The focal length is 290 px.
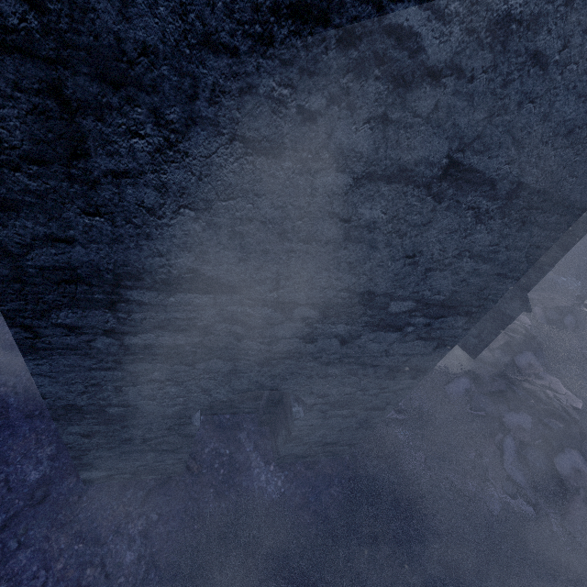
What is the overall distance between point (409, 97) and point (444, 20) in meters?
0.26

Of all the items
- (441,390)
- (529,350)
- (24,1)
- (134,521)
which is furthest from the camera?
(529,350)

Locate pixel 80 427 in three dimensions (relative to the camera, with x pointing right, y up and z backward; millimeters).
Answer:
(-1845, -1162, -2539)

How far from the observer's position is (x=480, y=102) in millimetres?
1350

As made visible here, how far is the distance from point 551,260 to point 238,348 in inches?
209

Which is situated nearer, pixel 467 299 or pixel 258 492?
pixel 467 299

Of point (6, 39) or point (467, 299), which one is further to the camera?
point (467, 299)

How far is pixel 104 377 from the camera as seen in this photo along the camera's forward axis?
215cm

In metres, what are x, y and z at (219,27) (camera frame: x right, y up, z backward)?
(-0.26, 0.92, -1.01)

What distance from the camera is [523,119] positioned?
1.45 metres

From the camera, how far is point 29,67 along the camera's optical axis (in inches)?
38.9

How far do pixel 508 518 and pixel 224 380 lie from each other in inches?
191

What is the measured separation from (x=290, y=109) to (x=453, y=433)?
570cm

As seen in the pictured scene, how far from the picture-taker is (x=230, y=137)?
1.25 meters

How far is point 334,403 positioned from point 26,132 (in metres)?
3.10

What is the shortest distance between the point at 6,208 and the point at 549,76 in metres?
2.48

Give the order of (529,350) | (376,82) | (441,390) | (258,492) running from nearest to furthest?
(376,82) → (258,492) → (441,390) → (529,350)

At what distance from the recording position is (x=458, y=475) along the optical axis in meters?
4.35

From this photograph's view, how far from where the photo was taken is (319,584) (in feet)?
9.73

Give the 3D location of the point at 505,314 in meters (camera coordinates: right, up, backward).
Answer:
(3.93, -0.38, -5.43)

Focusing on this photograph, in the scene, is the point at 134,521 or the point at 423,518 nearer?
the point at 134,521

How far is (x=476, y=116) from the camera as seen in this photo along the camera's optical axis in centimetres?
139

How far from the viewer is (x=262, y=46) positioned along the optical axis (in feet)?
3.51
